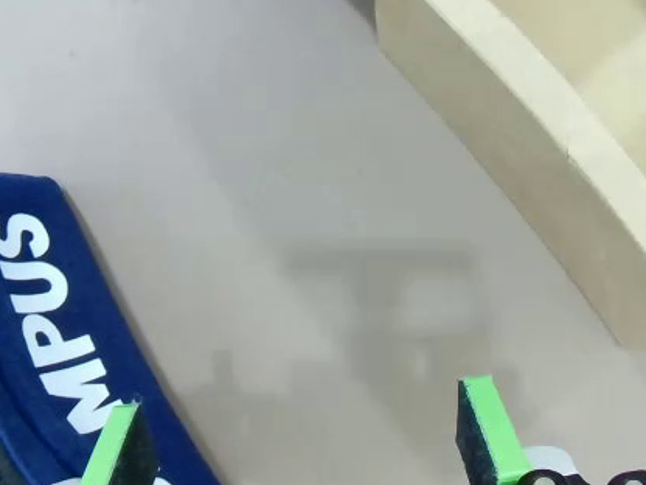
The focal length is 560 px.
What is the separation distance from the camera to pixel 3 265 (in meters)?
0.202

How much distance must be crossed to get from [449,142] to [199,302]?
5.41 inches

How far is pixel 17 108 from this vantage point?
280mm

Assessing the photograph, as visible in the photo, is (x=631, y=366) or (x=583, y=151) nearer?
(x=583, y=151)

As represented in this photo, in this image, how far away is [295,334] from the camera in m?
0.251

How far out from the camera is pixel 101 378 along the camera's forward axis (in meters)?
0.219

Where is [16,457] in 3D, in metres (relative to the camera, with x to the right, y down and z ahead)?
(-0.098, 0.070, 0.154)

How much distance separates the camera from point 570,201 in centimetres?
18.7

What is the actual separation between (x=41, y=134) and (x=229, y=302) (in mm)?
141

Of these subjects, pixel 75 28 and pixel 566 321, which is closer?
pixel 566 321

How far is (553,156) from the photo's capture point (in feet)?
0.573

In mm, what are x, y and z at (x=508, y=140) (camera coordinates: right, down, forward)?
(69, -38, 201)

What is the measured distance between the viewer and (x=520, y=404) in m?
0.237

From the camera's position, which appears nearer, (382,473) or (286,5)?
(382,473)

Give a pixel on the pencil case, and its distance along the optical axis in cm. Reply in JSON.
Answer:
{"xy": [28, 344], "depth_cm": 19.4}

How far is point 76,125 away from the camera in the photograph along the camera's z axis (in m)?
0.274

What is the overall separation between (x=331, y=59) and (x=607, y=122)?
0.138 meters

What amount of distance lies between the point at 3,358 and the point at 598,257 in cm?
22.3
